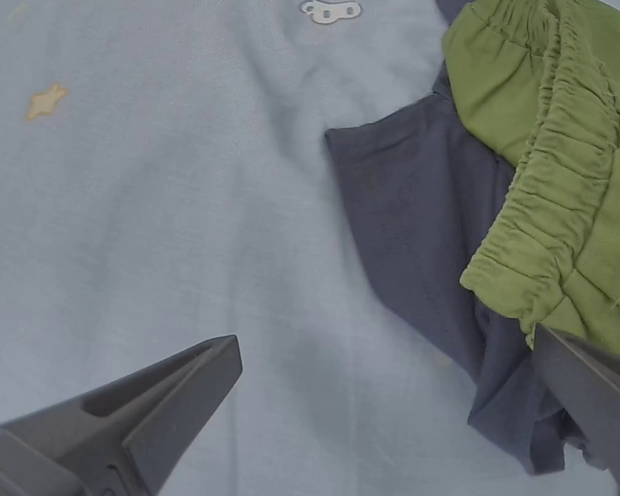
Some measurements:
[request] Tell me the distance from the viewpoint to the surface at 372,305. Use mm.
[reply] 137
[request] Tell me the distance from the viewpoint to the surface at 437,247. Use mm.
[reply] 133
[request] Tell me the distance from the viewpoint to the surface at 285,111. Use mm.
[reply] 175
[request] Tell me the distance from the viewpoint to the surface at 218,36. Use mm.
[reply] 201
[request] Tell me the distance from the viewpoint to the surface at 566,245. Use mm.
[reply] 80
